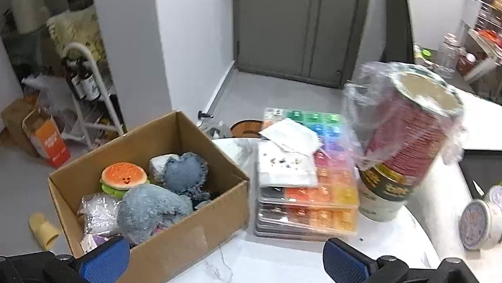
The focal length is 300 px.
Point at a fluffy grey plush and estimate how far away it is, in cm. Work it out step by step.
Position in the image: (148, 208)
Edge pixels: (118, 225), (175, 193)
Apparent size = √((175 - 118)² + (225 - 193)²) = 65 px
True size ≈ 7.5 cm
Distance from the camera = focal length · true size / apparent size = 300 · 7.5 / 65 = 34.6 cm
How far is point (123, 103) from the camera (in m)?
1.21
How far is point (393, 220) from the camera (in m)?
0.40
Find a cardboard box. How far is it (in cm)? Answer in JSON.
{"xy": [175, 249], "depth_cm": 31.3}
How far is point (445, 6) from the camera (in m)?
1.21
